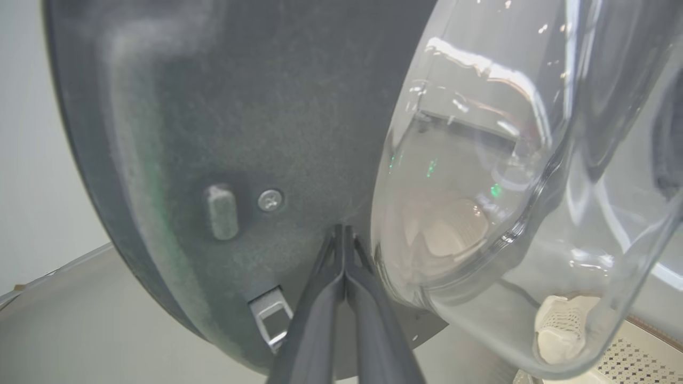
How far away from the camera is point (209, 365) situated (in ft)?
1.53

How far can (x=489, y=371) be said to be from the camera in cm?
45.4

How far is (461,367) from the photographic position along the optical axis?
46.0 cm
